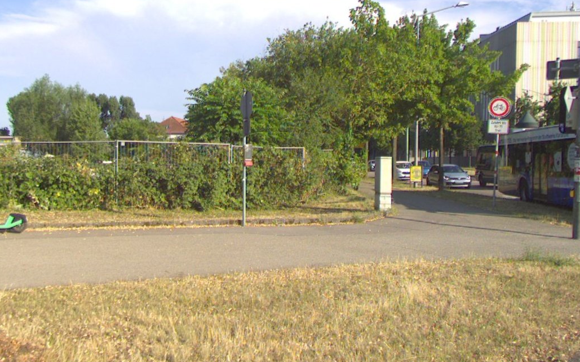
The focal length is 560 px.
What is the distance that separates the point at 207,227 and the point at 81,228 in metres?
2.42

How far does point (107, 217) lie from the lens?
1177 cm

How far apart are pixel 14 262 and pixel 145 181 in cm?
912

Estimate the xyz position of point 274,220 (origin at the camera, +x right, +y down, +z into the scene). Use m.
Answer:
(-0.36, 0.83, 12.39)

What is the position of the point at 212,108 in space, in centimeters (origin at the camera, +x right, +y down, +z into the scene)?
(-274, -243, 1939)

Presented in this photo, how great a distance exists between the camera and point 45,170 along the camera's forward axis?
47.0 ft

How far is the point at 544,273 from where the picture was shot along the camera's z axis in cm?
793

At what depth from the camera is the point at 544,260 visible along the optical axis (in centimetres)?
888

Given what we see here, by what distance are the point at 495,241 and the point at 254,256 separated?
524 centimetres

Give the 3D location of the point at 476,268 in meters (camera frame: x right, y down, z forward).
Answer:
(2.49, 1.14, 8.11)

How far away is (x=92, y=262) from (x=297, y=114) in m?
14.9

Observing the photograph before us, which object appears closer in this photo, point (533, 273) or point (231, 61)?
point (533, 273)

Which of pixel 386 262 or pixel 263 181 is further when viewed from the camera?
pixel 263 181

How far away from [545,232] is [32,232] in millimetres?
10655

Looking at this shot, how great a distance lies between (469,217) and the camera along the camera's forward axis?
15519 mm

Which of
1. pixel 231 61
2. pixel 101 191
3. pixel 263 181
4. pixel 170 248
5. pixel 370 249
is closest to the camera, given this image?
pixel 170 248

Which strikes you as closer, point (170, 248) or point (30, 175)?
point (170, 248)

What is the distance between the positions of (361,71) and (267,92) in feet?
17.7

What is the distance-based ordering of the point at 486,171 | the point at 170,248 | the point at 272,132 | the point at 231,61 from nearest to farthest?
the point at 170,248 → the point at 272,132 → the point at 231,61 → the point at 486,171

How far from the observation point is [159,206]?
15.6m

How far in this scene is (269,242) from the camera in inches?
376

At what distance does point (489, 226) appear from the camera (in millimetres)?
13811

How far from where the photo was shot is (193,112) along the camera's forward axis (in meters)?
20.5
